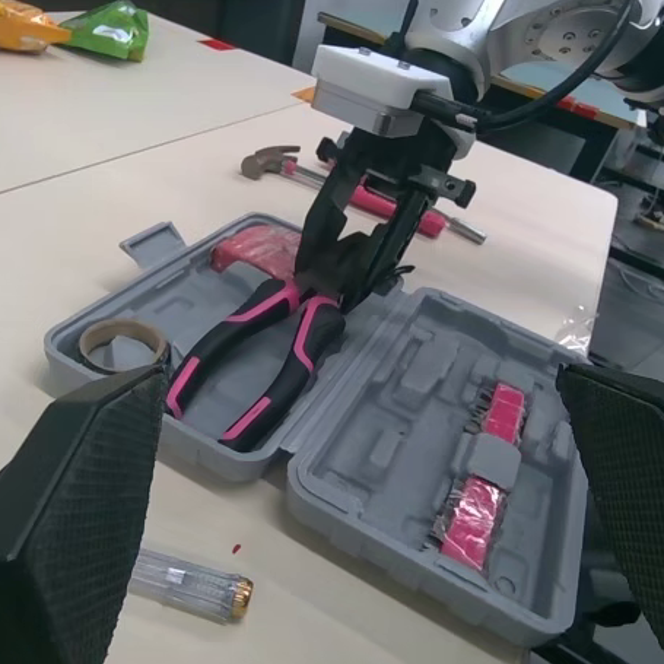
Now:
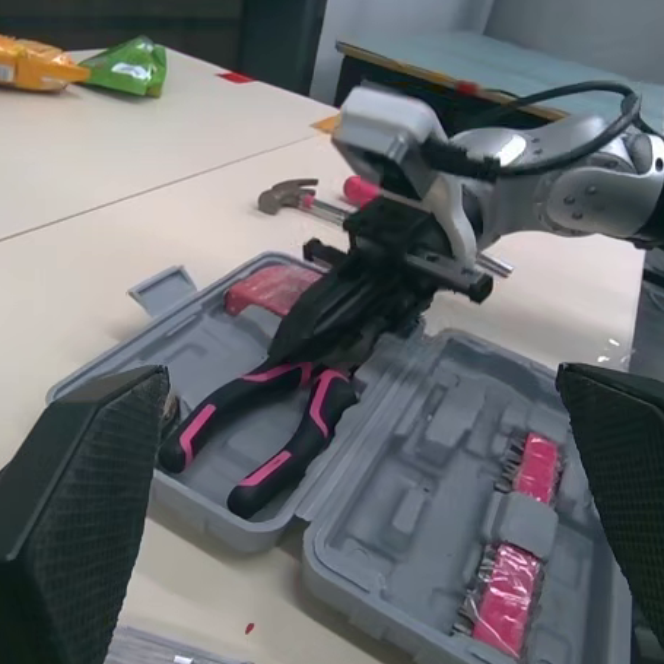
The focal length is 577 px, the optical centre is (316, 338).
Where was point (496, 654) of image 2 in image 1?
[461, 567]
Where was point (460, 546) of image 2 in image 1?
[431, 479]
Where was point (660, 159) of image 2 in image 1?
moved
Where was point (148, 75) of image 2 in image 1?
[130, 38]
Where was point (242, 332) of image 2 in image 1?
[229, 286]
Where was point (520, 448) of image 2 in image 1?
[489, 396]
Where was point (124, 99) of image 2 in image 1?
[106, 63]
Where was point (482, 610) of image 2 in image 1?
[450, 532]
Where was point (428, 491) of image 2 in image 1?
[403, 433]
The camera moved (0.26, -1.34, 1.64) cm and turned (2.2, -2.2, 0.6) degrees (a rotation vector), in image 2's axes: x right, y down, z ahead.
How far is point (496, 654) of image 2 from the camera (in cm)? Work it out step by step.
In image 1: (461, 567)
Lens distortion: small
With the camera's turn undone = (461, 567) rotated by (-2.2, 2.2, -0.6) degrees = (490, 594)
Parallax in y = 594 - 654 = -60 px
Pixels from centre = 594 - 338 = 256 px
Depth = (focal length * move down - pixels from centre * move ahead) / parallax = (577 * (-1.34) - 256 * 1.64) / (-60) = (-773.18 - 419.84) / (-60) = -1193.02 / (-60) = 19.9 cm
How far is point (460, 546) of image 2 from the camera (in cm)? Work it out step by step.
In image 1: (431, 479)
Lens distortion: small
With the camera's turn undone = (431, 479) rotated by (-2.2, 2.2, -0.6) degrees = (457, 503)
Parallax in y = 503 - 546 = -43 px
Pixels from centre = 503 - 338 = 165 px
Depth = (focal length * move down - pixels from centre * move ahead) / parallax = (577 * (-1.34) - 165 * 1.64) / (-43) = (-773.18 - 270.6) / (-43) = -1043.78 / (-43) = 24.3 cm
